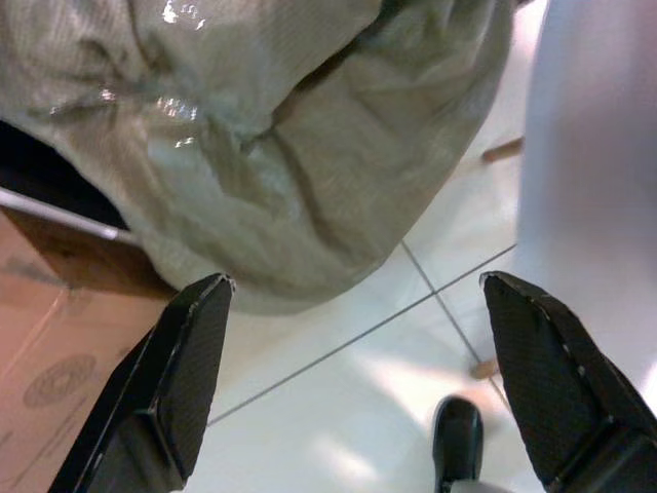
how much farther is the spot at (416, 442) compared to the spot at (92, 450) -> about 22.3 in
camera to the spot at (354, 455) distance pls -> about 25.4 in
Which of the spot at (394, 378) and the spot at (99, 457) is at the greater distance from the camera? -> the spot at (394, 378)
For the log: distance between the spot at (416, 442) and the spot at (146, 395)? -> about 25.3 in
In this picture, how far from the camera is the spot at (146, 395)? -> about 2.7 in
